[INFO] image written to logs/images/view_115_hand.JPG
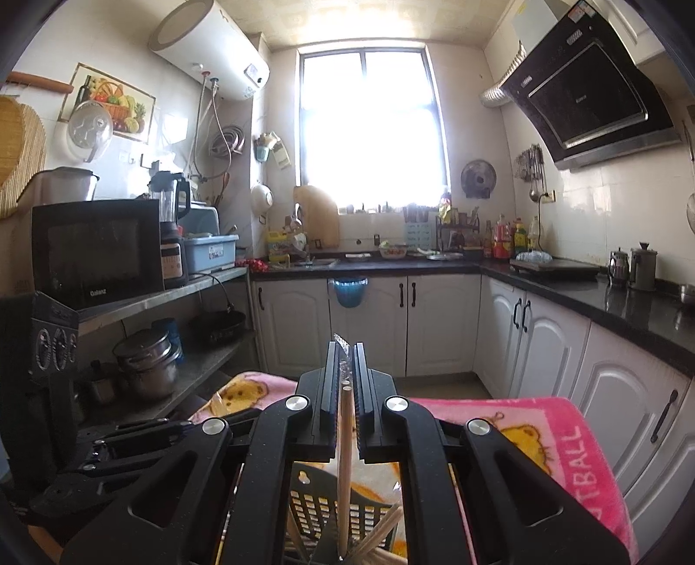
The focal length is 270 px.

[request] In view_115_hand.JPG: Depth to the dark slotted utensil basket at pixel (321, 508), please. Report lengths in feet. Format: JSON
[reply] {"estimate_ft": 0.6}
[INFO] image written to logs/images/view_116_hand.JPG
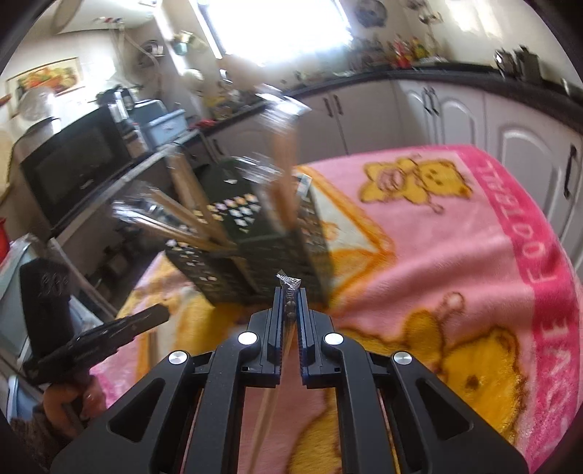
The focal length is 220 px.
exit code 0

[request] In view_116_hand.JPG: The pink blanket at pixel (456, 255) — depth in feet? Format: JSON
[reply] {"estimate_ft": 0.7}
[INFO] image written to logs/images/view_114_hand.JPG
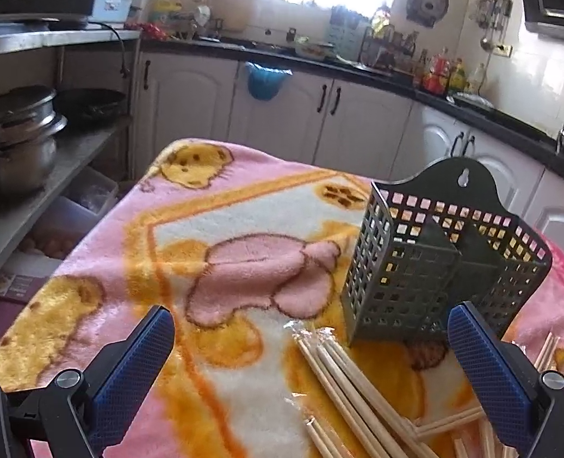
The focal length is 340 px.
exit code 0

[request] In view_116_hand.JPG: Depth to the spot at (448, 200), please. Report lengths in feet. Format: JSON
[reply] {"estimate_ft": 0.9}
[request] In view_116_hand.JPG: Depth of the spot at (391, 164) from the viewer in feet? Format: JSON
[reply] {"estimate_ft": 1.4}
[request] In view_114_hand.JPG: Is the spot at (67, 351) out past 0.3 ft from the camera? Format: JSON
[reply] {"estimate": true}
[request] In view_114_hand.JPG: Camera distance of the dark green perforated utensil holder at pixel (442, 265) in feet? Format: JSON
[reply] {"estimate_ft": 0.8}
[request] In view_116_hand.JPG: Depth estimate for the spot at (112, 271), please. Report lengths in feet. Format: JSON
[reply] {"estimate_ft": 2.5}
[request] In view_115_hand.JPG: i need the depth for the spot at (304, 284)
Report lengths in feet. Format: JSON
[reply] {"estimate_ft": 4.5}
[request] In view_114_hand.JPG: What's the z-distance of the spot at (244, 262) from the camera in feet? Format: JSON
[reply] {"estimate_ft": 1.1}
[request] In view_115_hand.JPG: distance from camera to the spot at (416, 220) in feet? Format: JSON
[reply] {"estimate_ft": 5.9}
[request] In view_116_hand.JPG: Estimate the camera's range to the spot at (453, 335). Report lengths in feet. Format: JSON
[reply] {"estimate_ft": 0.5}
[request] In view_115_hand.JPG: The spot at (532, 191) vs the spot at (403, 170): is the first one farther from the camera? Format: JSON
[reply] {"estimate": false}
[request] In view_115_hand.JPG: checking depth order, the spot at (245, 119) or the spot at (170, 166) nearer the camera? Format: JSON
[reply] {"estimate": "spot at (170, 166)"}
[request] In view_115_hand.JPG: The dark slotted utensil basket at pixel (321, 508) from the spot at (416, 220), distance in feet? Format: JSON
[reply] {"estimate_ft": 6.0}
